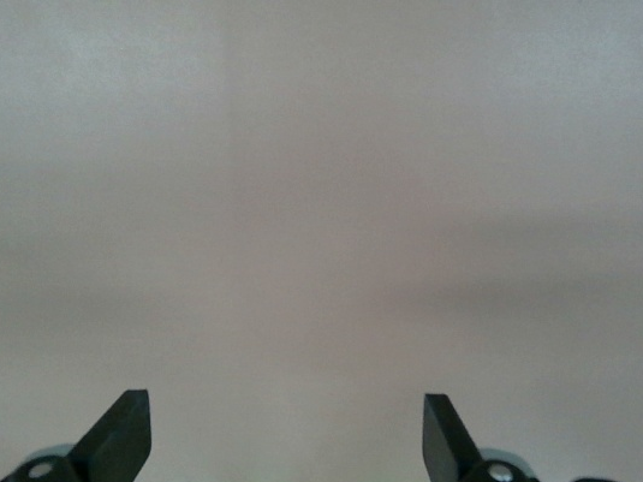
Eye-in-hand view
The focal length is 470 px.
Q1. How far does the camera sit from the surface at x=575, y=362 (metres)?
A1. ~0.600 m.

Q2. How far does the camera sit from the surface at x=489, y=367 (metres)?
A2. ~0.602 m.

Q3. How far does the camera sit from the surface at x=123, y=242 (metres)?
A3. ~0.563 m.

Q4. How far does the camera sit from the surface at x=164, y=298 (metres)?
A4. ~0.582 m.

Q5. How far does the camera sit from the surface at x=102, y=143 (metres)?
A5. ~0.533 m.

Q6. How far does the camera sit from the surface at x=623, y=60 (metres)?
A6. ~0.506 m.

